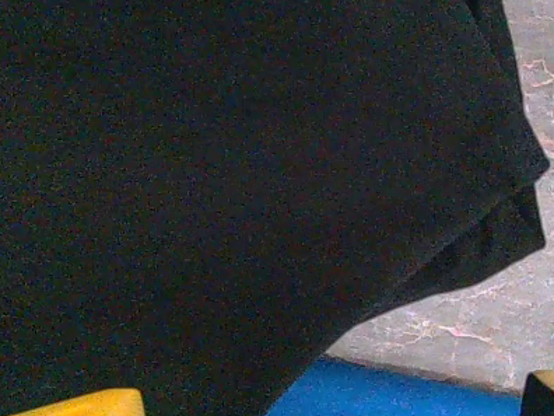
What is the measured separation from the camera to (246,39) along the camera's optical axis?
0.172 metres

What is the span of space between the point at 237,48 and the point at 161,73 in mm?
25

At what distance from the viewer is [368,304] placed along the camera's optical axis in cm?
17.4

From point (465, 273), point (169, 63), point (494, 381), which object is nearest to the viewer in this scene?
point (169, 63)

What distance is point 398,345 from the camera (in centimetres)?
21.8

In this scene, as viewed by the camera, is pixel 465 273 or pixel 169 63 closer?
pixel 169 63

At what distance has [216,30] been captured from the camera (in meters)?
0.172

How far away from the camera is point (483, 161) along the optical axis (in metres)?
0.189

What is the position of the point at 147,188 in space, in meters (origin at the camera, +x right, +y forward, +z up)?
(-0.040, 0.175, 0.006)

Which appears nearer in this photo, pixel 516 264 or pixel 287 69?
pixel 287 69

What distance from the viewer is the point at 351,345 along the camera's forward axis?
0.710 feet

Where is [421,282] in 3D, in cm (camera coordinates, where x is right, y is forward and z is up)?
(5.3, 19.8, -2.7)

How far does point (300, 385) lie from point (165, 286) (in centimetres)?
7.0

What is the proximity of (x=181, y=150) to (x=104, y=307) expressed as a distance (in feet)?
0.179

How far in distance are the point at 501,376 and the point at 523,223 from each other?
0.067 meters

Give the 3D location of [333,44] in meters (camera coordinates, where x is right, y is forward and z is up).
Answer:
(0.018, 0.175, 0.053)

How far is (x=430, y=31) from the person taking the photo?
7.08 inches

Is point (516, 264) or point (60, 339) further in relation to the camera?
point (516, 264)

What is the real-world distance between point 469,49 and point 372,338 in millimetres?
115

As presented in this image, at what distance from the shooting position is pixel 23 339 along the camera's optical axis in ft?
0.587

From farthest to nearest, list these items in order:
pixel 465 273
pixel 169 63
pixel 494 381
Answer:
pixel 494 381
pixel 465 273
pixel 169 63

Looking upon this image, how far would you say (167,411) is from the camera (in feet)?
0.574

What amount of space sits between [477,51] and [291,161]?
0.251 ft
